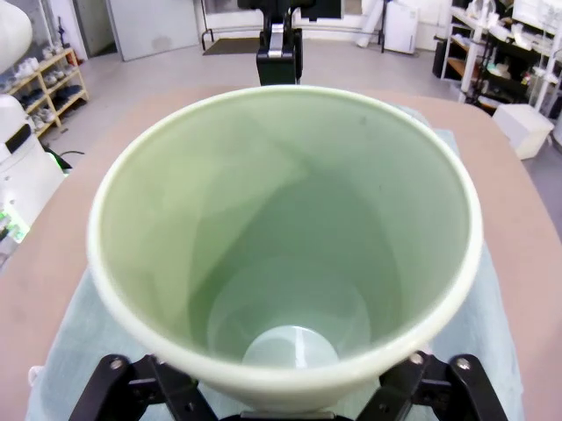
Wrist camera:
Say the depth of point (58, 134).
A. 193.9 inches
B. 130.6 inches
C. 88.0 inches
C.
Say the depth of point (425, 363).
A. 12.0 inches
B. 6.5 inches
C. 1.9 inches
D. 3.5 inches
D.
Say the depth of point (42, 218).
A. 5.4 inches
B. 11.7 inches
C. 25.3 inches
B.
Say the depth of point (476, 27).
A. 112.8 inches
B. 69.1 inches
B.
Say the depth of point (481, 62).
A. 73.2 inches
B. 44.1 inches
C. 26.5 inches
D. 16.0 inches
A.
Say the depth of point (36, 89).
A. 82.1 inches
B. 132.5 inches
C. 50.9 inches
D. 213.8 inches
A.
